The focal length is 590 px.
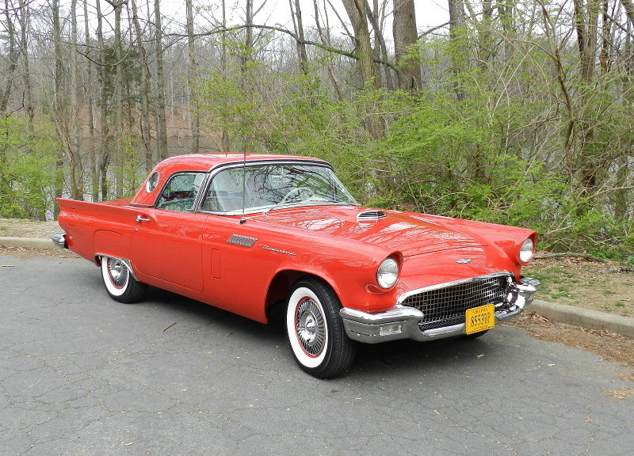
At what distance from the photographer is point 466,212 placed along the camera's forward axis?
8.22m

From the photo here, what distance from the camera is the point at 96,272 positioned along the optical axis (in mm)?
7402

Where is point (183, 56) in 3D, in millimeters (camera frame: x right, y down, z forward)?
(-7276, -9348, 31906)

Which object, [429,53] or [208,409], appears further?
[429,53]

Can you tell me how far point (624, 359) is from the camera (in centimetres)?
421

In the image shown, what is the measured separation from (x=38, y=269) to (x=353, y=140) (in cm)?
499

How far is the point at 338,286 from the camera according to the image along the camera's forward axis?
365 cm

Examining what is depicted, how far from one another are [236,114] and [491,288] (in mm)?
9139

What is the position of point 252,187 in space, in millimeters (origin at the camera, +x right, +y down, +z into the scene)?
(-545, -344, 4938)

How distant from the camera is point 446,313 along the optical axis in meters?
3.86

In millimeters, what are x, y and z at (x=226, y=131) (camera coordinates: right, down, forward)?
(-1954, -2090, 12609)

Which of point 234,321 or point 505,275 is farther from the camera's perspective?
point 234,321

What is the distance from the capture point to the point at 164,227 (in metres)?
5.15

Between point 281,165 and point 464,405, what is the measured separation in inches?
106

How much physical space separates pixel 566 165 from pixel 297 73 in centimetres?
590

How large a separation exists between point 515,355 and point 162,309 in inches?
129

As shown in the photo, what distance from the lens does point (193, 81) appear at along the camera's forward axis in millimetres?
13742

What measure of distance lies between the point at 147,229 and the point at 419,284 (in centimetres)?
278

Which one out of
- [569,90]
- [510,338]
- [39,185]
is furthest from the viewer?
[39,185]

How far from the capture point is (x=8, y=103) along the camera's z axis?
984 inches

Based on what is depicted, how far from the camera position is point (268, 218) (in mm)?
4570

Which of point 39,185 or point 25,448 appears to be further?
point 39,185

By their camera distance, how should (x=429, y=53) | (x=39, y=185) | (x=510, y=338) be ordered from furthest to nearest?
(x=39, y=185)
(x=429, y=53)
(x=510, y=338)
